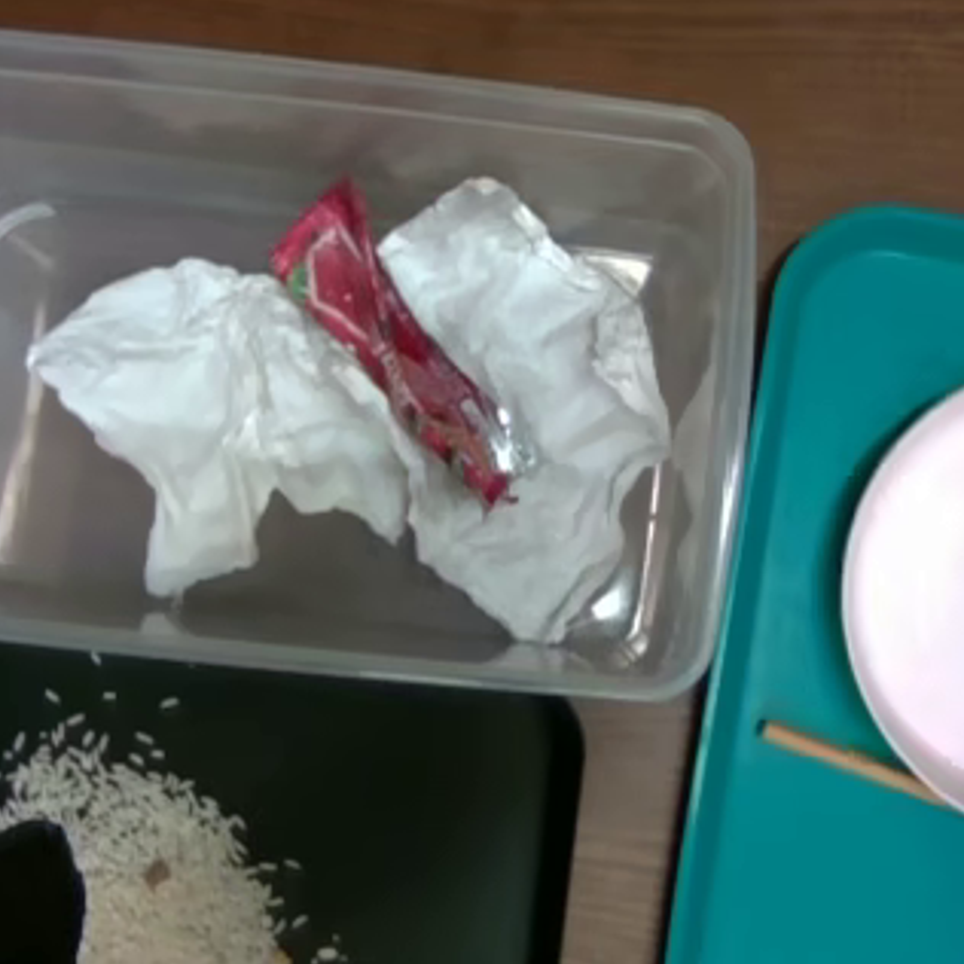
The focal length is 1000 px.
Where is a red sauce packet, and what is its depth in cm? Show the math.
Pixel: (392, 324)
Edges: (305, 214), (489, 505)
Apparent size = sqrt((489 - 305)^2 + (505 - 214)^2) = 344 px
Physical size: about 12.7 cm
Distance from the camera = focal length * physical size / apparent size = 1000 * 12.7 / 344 = 36.9 cm
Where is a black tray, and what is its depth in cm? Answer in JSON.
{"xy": [465, 800], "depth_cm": 39.2}
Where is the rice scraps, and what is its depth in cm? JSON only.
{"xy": [144, 889], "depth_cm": 38.4}
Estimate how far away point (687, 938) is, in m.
0.385
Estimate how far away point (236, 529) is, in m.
0.381
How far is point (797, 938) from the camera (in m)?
0.391
